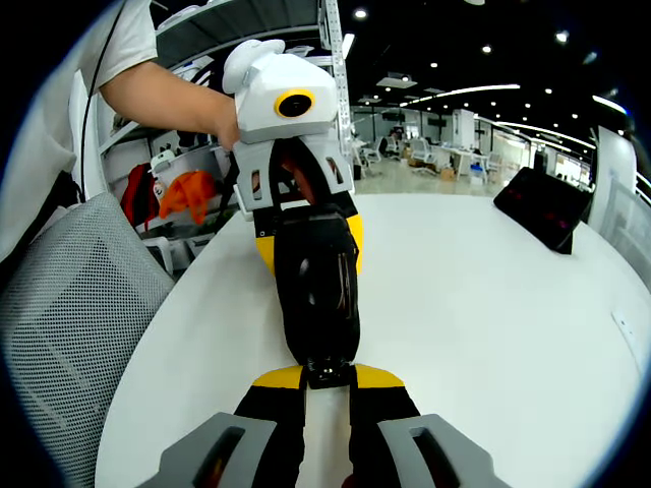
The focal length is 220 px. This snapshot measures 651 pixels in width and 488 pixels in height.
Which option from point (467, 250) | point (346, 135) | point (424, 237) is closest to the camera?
point (467, 250)

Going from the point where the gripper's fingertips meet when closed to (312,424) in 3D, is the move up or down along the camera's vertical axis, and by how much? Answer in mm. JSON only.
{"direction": "down", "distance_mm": 30}

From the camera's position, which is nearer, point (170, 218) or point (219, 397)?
point (219, 397)

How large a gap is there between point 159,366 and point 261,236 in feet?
0.461

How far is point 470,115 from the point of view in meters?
3.494

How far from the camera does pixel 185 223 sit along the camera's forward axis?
130.0 cm

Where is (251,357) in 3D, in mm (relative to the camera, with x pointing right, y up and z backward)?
(-54, -70, -133)

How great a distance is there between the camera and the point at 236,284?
0.676ft

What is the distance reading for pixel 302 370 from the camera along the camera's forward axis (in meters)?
0.096

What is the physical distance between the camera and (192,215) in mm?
866

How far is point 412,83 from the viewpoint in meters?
3.146

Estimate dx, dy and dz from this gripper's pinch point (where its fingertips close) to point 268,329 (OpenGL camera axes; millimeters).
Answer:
(-50, 6, -29)

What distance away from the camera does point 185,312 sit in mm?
171

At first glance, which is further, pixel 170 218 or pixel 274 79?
pixel 170 218

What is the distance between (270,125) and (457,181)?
13.532 ft

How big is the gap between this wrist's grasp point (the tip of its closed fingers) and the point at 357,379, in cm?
4.0

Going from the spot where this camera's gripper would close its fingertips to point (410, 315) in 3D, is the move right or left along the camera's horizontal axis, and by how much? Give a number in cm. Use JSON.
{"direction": "right", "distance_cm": 6.1}

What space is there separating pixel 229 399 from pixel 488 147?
5.933 metres

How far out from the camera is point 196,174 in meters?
0.796

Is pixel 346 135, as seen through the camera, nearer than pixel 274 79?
No

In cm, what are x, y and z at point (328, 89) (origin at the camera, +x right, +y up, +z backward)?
(0.0, 11.2, -11.1)

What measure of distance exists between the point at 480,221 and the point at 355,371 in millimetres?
350

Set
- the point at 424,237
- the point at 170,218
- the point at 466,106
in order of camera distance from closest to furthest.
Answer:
1. the point at 424,237
2. the point at 170,218
3. the point at 466,106

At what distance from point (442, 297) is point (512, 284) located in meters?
0.097

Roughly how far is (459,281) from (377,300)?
0.089m

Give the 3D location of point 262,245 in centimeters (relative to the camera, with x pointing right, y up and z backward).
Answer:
(-5.0, 1.0, -16.0)

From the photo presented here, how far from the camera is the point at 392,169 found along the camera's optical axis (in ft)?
12.240
